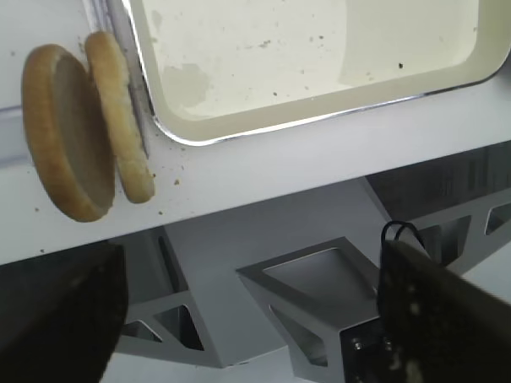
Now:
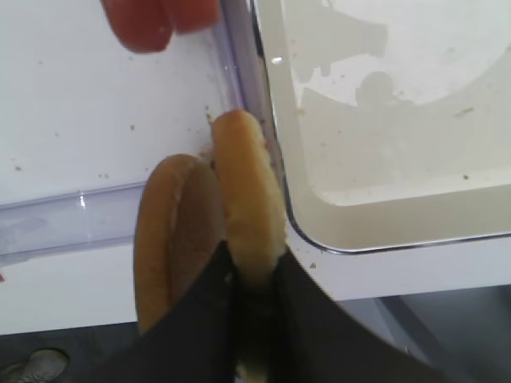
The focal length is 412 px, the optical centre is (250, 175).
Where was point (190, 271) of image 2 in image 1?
[74, 116]
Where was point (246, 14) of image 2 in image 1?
out of view
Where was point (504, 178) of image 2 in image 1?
[298, 94]
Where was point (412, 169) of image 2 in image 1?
[239, 88]
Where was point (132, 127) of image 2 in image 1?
[13, 51]
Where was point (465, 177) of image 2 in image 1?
[275, 94]
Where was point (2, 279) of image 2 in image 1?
out of view
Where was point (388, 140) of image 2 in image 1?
[219, 64]
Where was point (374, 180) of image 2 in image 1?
[214, 97]
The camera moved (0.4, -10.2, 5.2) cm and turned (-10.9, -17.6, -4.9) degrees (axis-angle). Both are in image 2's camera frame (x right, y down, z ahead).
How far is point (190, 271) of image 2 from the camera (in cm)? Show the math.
Match in image 1: (74, 116)
Lens distortion: small
Without the rotation = (74, 116) rotated by (10.9, 17.6, 4.9) degrees = (214, 31)
Disparity in y = 31 - 271 = -240 px
Pixels from centre = 31 - 175 = -144 px
Depth = (focal length * move down - pixels from centre * move ahead) / disparity = (412 * (-10.2) - (-144) * 5.2) / (-240) = (-4202.4 - (-748.8)) / (-240) = -3453.6 / (-240) = 14.4 cm
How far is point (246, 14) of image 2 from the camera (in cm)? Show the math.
Match in image 1: out of view, so can't triangulate
Estimated depth ≈ 16.0 cm
